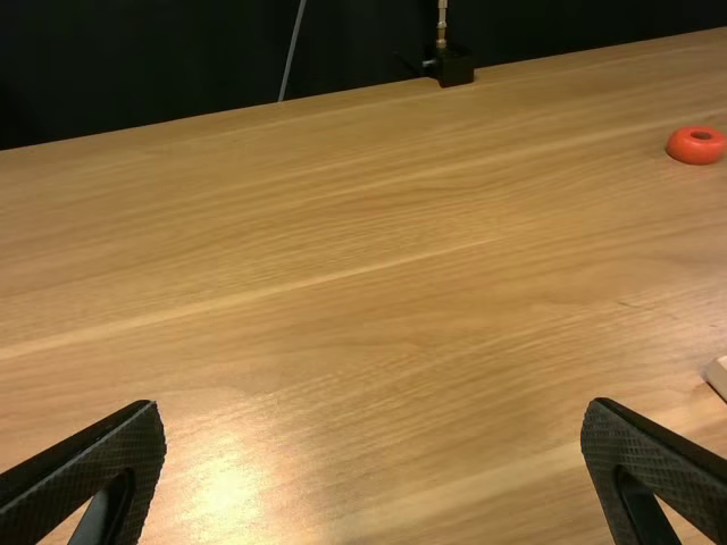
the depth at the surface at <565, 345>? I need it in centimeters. 26 centimeters
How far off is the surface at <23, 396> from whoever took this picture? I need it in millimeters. 260 millimeters
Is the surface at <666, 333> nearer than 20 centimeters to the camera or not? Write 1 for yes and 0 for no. 0
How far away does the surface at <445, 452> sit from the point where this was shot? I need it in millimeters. 216 millimeters
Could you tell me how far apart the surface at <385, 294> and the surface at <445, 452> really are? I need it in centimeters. 11 centimeters
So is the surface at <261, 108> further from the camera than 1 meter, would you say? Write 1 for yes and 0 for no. 0
